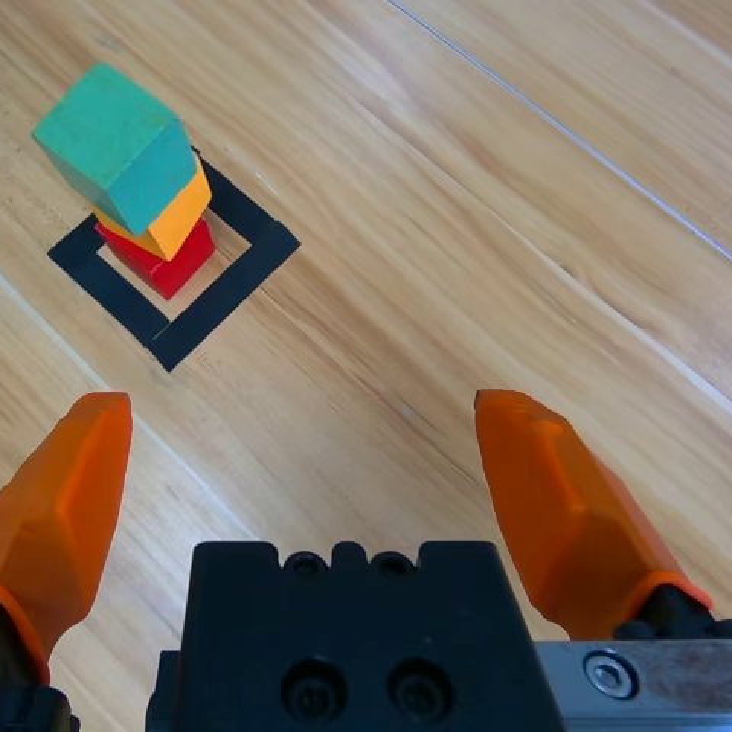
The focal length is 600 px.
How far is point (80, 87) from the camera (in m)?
0.22
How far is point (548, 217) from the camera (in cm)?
33.2
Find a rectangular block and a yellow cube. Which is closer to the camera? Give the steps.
Rectangular block: at (116, 144), depth ≈ 21.8 cm
Yellow cube: at (180, 217), depth ≈ 27.6 cm
Comparison: 21.8 < 27.6
Closer: rectangular block
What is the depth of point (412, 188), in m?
0.34
